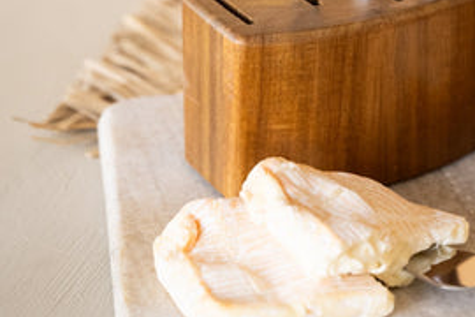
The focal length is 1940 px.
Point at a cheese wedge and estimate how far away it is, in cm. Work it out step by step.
Pixel: (294, 254)
Edges: (160, 279), (467, 222)
Size in the image = sqrt((467 - 160)^2 + (279 - 222)^2) = 312 px
Actual size ≈ 11.4 cm
Distance from the camera = focal length * actual size / size in the image = 1940 * 11.4 / 312 = 70.9 cm
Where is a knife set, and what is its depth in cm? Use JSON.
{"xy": [352, 11], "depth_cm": 79.9}
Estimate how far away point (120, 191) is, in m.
0.81
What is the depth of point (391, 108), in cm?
80.9
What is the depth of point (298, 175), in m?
0.73
